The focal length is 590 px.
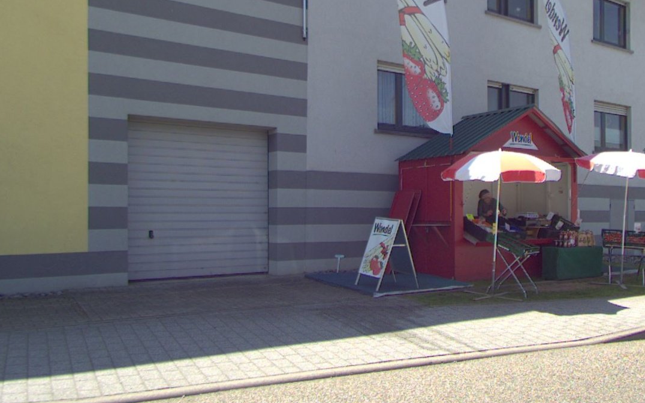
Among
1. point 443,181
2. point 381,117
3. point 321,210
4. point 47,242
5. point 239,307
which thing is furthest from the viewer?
point 381,117

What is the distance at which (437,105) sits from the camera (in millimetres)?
9880

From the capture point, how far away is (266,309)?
23.1 ft

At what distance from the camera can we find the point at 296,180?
1041 cm

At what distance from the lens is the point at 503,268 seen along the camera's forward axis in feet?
34.1

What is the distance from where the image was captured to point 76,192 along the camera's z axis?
856cm

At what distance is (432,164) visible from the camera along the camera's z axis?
10.1 m

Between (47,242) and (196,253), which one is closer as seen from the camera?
(47,242)

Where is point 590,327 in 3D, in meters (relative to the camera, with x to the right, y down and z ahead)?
(3.05, 1.37, 6.53)

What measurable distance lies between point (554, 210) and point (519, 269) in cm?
192

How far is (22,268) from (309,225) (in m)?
4.49

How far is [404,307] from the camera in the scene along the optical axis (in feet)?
24.1

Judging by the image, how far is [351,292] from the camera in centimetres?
835

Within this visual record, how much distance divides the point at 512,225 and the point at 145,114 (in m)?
6.44

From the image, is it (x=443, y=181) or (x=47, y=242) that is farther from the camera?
(x=443, y=181)

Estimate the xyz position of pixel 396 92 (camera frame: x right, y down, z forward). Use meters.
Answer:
(1.51, -2.11, 11.87)

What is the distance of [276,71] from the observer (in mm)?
10283

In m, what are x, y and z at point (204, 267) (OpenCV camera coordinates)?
(-1.94, 1.05, 9.90)

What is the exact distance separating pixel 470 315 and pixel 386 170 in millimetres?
4799

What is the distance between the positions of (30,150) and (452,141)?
254 inches

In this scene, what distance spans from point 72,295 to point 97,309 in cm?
103

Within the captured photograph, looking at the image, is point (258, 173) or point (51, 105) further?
point (258, 173)

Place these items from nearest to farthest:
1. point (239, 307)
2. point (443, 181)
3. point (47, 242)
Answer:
point (239, 307)
point (47, 242)
point (443, 181)
